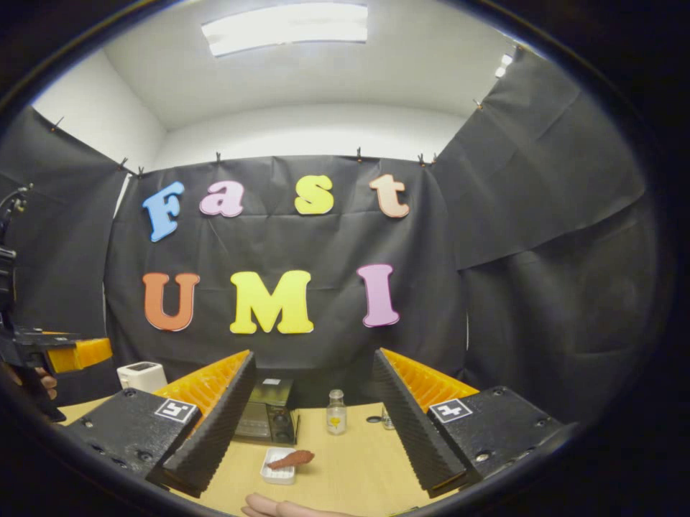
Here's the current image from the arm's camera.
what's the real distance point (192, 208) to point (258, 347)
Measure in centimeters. approximately 84.5 centimeters
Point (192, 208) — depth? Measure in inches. approximately 38.1 inches
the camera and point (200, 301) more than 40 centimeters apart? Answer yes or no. yes
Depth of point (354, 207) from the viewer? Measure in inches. approximately 43.9 inches
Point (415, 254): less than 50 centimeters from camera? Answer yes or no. no
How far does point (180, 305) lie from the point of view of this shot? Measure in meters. approximately 0.821 meters
